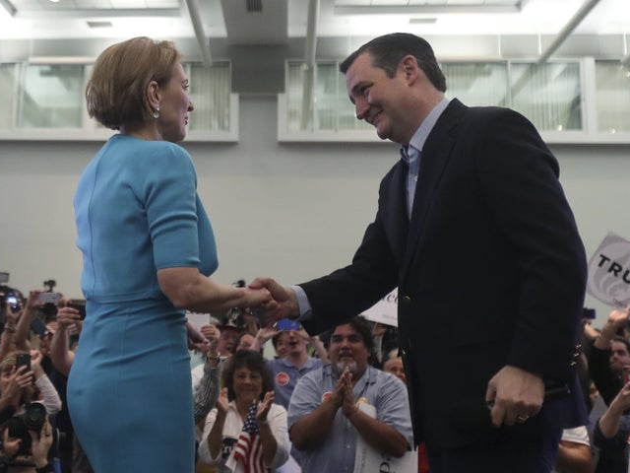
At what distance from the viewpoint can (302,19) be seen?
42.6 ft

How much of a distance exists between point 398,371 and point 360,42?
8477mm

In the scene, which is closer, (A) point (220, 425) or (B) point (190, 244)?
(B) point (190, 244)

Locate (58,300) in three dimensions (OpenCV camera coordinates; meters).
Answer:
(-1.75, 0.43, 5.71)

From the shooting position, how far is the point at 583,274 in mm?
1817

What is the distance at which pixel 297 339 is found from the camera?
6.00 m

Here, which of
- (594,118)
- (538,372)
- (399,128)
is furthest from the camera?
(594,118)

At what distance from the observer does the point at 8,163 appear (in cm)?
1314

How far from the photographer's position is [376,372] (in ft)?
15.3

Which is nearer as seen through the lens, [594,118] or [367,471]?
[367,471]

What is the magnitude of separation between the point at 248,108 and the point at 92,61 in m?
2.61

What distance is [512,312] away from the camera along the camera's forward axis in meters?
1.91

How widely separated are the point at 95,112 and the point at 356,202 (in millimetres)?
11081

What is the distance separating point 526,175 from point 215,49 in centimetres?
1182

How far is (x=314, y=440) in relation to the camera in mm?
4340

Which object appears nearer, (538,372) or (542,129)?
(538,372)

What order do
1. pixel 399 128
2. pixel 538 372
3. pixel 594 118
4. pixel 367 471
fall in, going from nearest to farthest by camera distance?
pixel 538 372 < pixel 399 128 < pixel 367 471 < pixel 594 118

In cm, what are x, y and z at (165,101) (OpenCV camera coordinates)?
(-36, -32, 201)

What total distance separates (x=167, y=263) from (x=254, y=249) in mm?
11088

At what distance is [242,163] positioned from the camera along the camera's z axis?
13.0m

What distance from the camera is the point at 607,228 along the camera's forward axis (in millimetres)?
12891

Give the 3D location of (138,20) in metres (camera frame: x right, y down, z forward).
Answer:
(-2.69, -3.29, 12.78)

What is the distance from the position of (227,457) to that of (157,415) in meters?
2.93
